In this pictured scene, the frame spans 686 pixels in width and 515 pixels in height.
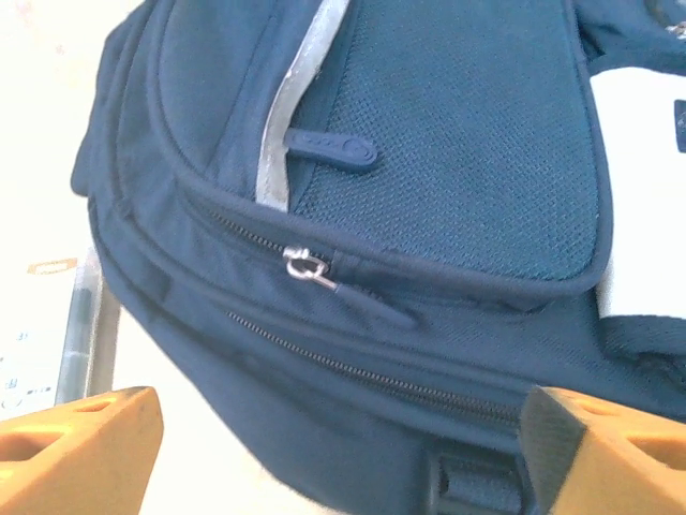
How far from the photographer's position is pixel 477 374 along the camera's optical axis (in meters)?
0.131

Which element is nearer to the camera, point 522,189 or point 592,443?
point 592,443

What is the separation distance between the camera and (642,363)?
0.444 ft

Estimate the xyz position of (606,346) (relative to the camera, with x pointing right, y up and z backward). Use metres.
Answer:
(0.087, -0.030, -0.137)

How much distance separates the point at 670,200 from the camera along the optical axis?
14.9 centimetres

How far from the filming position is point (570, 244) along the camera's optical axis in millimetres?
141

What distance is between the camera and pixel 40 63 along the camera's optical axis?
1.087 ft

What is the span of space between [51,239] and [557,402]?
26.8 centimetres

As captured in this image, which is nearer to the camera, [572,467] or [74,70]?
[572,467]

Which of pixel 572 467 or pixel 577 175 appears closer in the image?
pixel 572 467

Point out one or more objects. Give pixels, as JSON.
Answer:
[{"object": "small metal zip slider", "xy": [306, 265]}, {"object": "backpack", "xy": [461, 129]}]

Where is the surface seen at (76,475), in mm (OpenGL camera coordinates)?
(-41, -35, -66)

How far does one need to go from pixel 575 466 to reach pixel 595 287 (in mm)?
87

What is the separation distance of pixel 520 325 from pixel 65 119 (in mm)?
324

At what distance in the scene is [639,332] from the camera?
133 millimetres

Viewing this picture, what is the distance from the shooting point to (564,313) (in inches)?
5.54

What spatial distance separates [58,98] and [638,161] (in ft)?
1.199

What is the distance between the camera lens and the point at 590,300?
0.143 m
